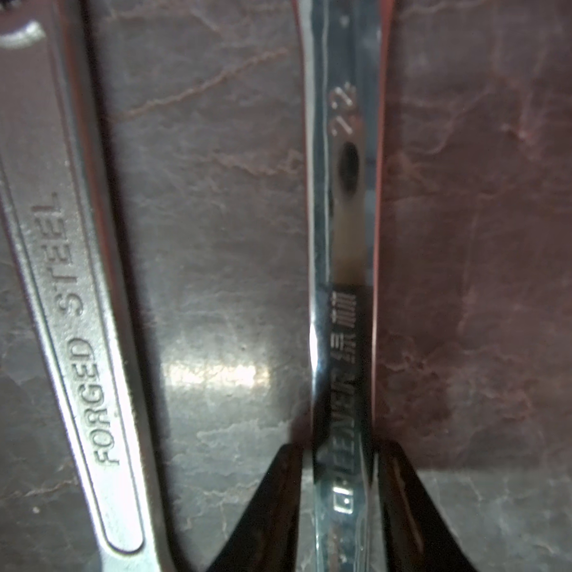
Input: Compared with the jaws, is the polished steel combination wrench @ (15, 40) on the left or the right?
Output: left
Input: Estimate how much forward motion is left before the fingertips draw level with the polished steel combination wrench @ (15, 40).
Output: 0.018 meters
Input: What vertical jog, in the gripper's own frame, puts the fingertips in line with the polished steel combination wrench @ (15, 40)?
Output: up 0.100 meters
